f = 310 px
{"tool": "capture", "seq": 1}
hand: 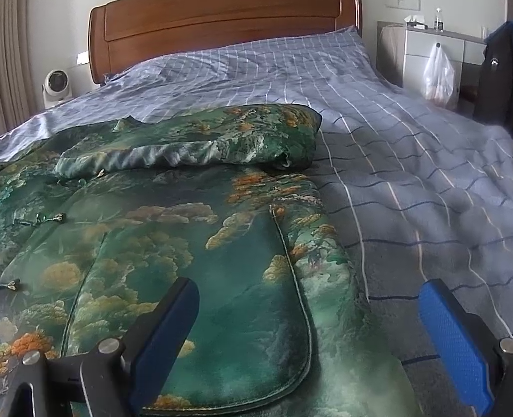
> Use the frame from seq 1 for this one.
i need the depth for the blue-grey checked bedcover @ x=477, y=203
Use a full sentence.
The range from the camera to the blue-grey checked bedcover @ x=477, y=203 is 25.7 cm.
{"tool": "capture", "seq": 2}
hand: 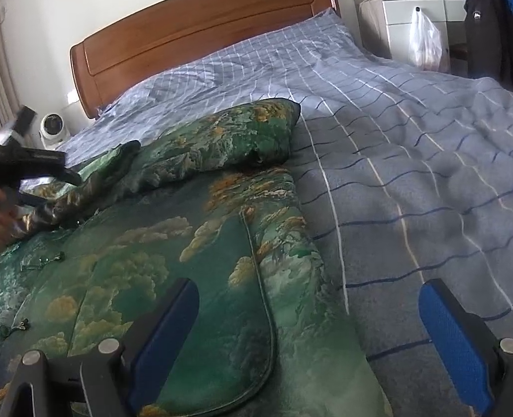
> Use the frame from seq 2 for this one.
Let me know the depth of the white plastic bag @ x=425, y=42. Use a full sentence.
The white plastic bag @ x=425, y=42 appears at a camera distance of 118.2 cm.
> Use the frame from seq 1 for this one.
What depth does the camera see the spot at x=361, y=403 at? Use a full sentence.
As far as I can tell, the spot at x=361, y=403 is 9.9 cm from the camera.
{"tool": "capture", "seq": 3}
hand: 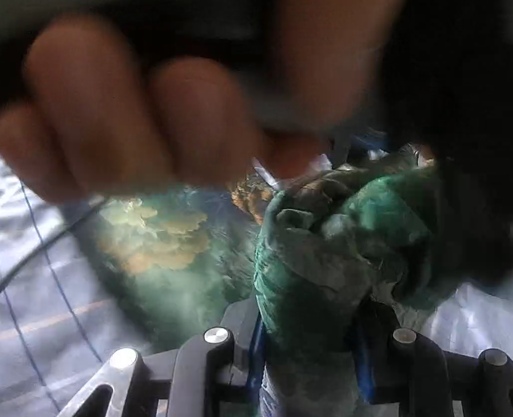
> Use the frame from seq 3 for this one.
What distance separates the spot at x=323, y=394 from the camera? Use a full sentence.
From the lens, the spot at x=323, y=394 is about 9.4 cm away.
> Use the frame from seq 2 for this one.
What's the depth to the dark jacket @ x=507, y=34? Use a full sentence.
The camera is separated from the dark jacket @ x=507, y=34 by 83.8 cm.
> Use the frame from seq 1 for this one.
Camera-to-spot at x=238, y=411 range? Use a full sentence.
The z-distance from the camera to the spot at x=238, y=411 is 11.2 cm.
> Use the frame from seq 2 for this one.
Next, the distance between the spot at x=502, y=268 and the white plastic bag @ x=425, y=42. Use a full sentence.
The real-world distance between the spot at x=502, y=268 and the white plastic bag @ x=425, y=42 is approximately 150.5 cm.
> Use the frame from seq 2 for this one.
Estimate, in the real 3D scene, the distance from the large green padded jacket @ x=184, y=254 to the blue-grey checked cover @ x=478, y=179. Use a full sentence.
The Euclidean distance from the large green padded jacket @ x=184, y=254 to the blue-grey checked cover @ x=478, y=179 measures 24.9 cm.
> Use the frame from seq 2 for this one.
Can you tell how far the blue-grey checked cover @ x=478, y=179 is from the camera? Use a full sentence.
The camera is separated from the blue-grey checked cover @ x=478, y=179 by 21.7 cm.
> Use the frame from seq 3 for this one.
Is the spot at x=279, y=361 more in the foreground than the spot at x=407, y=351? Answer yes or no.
No.
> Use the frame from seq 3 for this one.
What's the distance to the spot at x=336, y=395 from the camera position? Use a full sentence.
The spot at x=336, y=395 has a depth from the camera of 9.5 cm.
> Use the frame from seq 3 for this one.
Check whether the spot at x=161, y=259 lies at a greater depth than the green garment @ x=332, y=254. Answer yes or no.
Yes.
